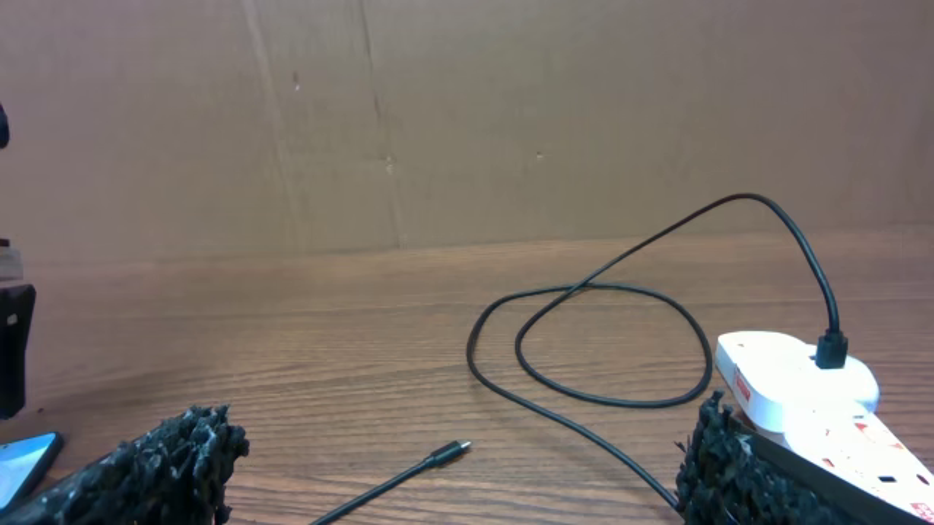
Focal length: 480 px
Q1. A stop to keep the phone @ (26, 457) from being shoved away by the gripper should go on which side of the phone, right or left, in the camera's view?
Options: left | right
A1. left

Q2. Which sideways nudge to the phone is the risky one with the connector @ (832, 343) nearby, right or left from the camera's view?
Options: left | right
A2. right

Q3. To tow the connector closer to the centre of the photo, which side of it should the rope be tied to, left or right?
Options: left | right
A3. left

